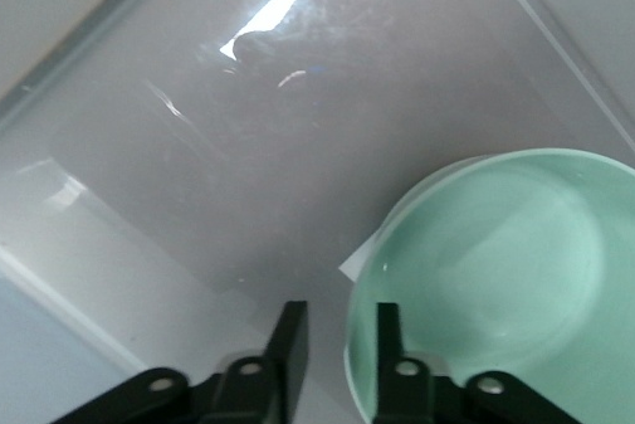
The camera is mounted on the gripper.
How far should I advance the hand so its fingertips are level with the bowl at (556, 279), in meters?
Roughly 0.039 meters ahead of the tips.
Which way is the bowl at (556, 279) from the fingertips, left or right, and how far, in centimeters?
About 8.7 centimeters right.
